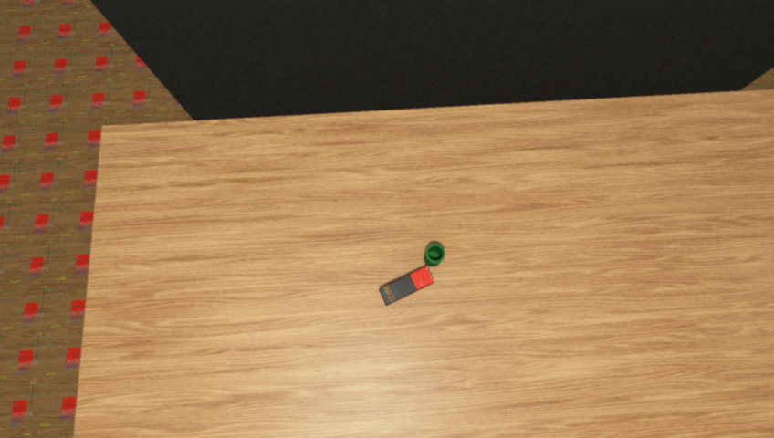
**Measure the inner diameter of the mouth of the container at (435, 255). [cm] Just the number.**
2.4

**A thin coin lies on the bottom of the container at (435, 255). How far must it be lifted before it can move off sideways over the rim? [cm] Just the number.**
4.4

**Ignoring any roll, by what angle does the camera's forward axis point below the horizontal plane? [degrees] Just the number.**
76

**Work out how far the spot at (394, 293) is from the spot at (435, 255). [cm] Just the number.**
10.1

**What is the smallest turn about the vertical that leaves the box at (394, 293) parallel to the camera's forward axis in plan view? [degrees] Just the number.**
62

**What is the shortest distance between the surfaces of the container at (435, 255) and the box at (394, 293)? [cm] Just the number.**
0.7

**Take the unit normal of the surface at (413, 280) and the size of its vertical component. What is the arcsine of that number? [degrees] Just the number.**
90

